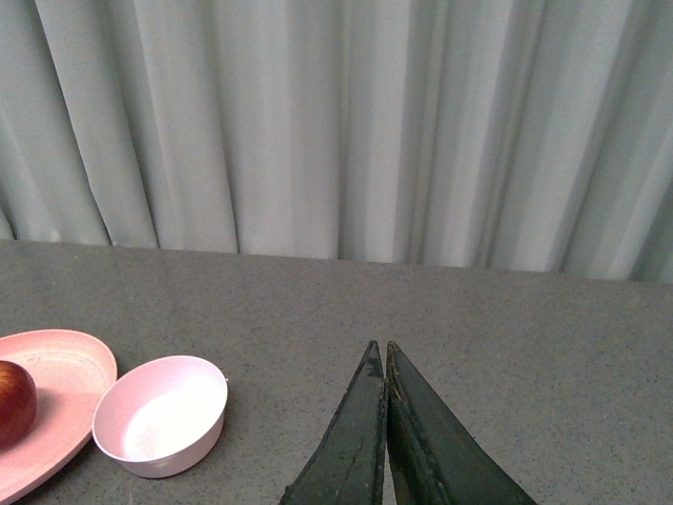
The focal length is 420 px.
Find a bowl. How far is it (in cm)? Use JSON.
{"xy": [160, 413], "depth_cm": 42.2}
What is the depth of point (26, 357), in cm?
48.6
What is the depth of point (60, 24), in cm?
52.2
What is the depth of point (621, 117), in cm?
58.2
